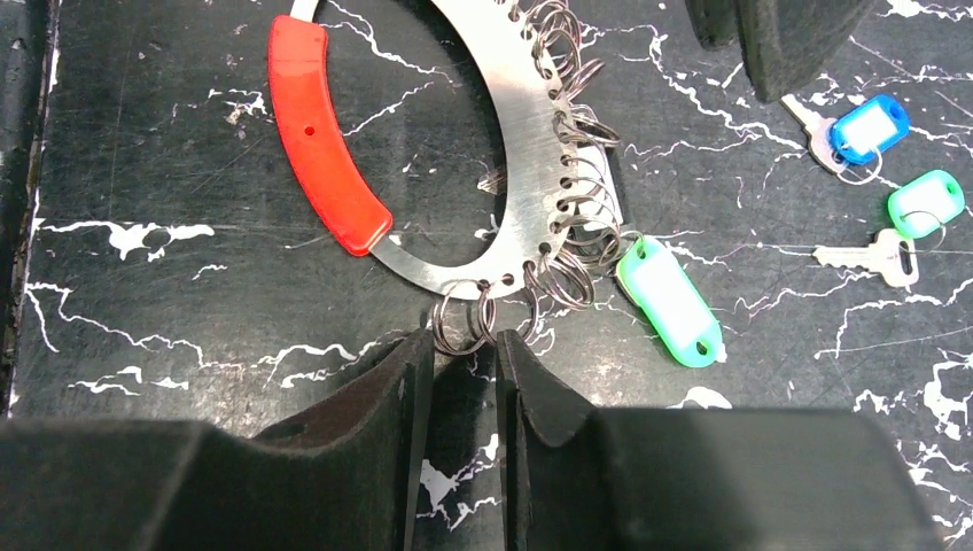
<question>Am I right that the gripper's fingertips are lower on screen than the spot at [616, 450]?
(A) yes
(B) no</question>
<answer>(B) no</answer>
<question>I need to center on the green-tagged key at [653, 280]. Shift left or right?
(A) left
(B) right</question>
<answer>(B) right</answer>
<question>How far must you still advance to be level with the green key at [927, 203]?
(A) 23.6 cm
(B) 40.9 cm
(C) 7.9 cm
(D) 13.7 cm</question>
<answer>(C) 7.9 cm</answer>
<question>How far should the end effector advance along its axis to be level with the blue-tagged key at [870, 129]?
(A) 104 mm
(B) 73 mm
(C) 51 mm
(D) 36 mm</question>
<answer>(A) 104 mm</answer>
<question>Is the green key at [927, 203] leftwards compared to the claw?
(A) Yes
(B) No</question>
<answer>(B) No</answer>
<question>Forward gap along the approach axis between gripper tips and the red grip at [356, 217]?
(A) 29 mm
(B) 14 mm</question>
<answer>(A) 29 mm</answer>
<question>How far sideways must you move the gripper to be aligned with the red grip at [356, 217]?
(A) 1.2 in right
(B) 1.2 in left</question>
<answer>(B) 1.2 in left</answer>
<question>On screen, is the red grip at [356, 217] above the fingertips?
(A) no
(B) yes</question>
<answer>(B) yes</answer>
